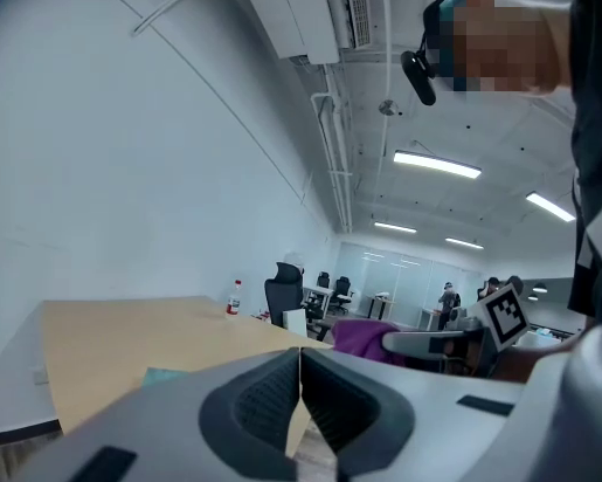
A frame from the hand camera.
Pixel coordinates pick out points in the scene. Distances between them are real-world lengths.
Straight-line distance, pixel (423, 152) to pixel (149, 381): 3.9 metres.
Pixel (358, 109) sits 2.4 metres from the camera.
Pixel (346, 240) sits 5.2 metres from the camera.
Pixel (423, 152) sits 2.6 metres from the camera.
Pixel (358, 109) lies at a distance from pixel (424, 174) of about 2.0 metres.
